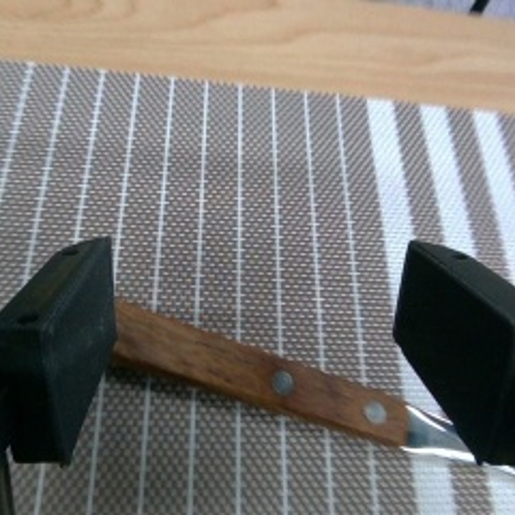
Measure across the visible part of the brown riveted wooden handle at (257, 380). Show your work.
True span ≈ 1.4 cm
Edges: (251, 401), (267, 352)
Span in pixels = sqrt((267 - 251)^2 + (401 - 352)^2) = 52 px
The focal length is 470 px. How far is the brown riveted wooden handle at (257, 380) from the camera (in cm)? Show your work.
Depth = focal length * true span / span in pixels = 470 * 1.4 / 52 = 12.7 cm
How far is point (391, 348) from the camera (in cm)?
14.5
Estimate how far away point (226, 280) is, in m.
0.146
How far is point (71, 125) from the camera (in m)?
0.161
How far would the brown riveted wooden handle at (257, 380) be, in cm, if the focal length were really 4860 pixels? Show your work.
Depth = focal length * true span / span in pixels = 4860 * 1.4 / 52 = 130.8 cm
